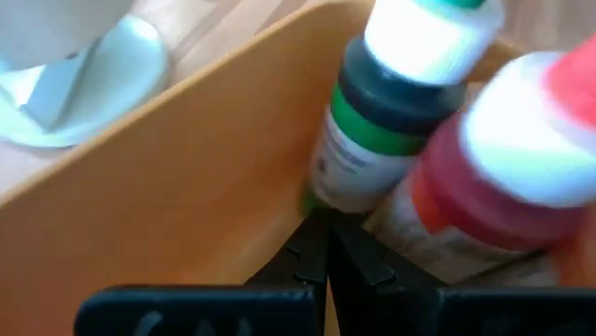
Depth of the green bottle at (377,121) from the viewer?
0.084m.
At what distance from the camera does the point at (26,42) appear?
0.119m.
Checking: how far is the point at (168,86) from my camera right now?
0.185m.
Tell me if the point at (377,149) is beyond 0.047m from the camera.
Yes.
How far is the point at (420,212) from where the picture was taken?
0.078m.
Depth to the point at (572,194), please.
0.055m.
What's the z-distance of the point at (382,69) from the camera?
0.080m.
